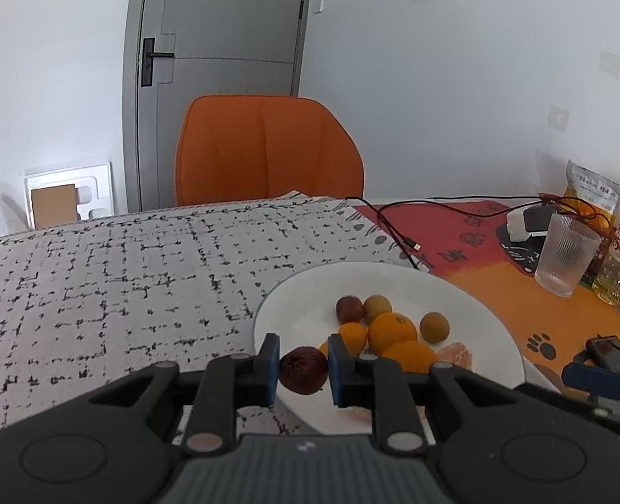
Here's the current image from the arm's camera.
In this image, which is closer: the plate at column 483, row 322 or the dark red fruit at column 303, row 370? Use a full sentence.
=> In the comparison between the plate at column 483, row 322 and the dark red fruit at column 303, row 370, the closer to the camera is the dark red fruit.
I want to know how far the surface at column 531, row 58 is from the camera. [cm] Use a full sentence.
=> The surface at column 531, row 58 has a depth from the camera of 60.6 centimeters.
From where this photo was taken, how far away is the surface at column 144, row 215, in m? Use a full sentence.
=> Measured from the camera, the surface at column 144, row 215 is 0.447 meters away.
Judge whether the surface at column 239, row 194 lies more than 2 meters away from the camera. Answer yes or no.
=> no
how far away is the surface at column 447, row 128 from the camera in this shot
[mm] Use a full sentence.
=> Along the camera's viewing axis, the surface at column 447, row 128 is 910 millimeters out.
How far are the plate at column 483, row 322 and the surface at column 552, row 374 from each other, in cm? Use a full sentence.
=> The distance of the plate at column 483, row 322 from the surface at column 552, row 374 is about 10.8 centimeters.
